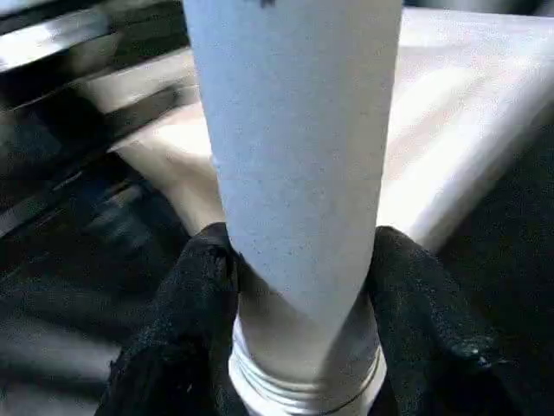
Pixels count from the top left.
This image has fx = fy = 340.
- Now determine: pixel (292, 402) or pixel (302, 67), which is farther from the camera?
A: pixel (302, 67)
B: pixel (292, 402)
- B
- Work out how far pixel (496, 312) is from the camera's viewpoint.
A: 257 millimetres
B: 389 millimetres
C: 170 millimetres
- C
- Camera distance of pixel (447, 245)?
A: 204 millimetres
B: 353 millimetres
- A
